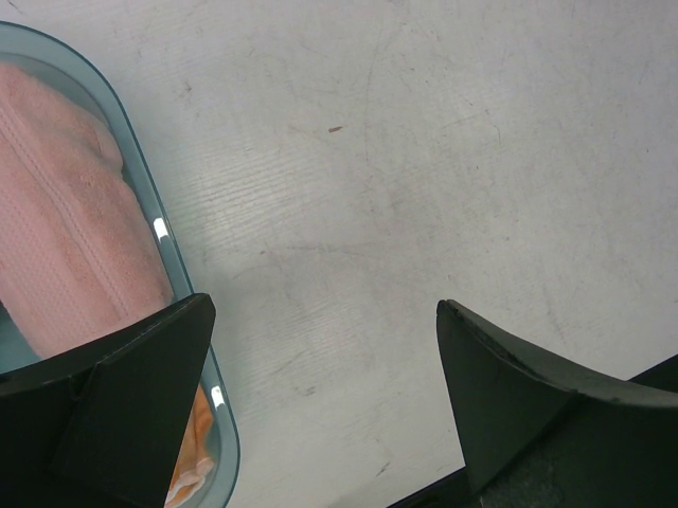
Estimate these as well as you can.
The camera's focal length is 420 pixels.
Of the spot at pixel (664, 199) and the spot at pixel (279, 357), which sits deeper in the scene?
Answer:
spot at pixel (664, 199)
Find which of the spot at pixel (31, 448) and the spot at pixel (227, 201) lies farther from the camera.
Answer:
spot at pixel (227, 201)
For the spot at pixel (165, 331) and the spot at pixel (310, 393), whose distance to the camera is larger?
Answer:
spot at pixel (310, 393)
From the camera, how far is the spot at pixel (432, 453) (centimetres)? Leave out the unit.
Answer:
39.9
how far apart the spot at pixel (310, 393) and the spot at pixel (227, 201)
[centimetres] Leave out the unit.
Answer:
18.2
